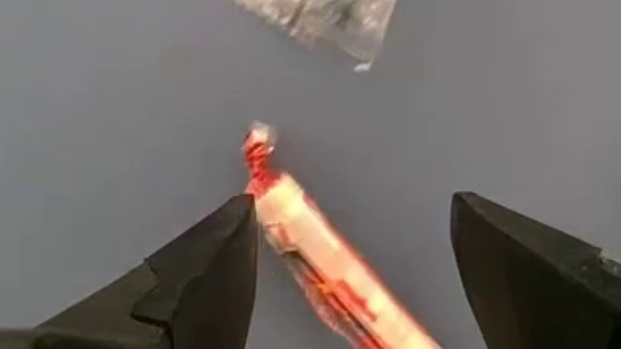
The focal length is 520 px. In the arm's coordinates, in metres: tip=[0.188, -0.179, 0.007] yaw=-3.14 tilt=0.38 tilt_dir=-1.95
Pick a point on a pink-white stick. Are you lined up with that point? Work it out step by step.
Pink-white stick: at (347, 294)
Spot straight below the gripper: (338, 211)
Offset right in the picture ≈ 0.001 m
Offset up in the picture ≈ -0.018 m
Picture right, in the arm's axes = (cos(yaw), sin(yaw)) = (cos(-3.14), sin(-3.14)) = (-1.000, -0.002)
Picture up, in the arm's axes = (-sin(yaw), cos(yaw)) = (0.002, -1.000)
Move = offset right · picture right + offset up · picture up = 0.001 · (-1.000, -0.002) + (-0.018) · (0.002, -1.000) = (-0.001, 0.018) m
New position = tip + move = (0.188, -0.179) + (-0.001, 0.018) = (0.187, -0.161) m
Distance to move = √((-0.001)² + 0.018²) = 0.018 m
Lined up (within 0.02 m)? 0.018 < 0.02, so yes
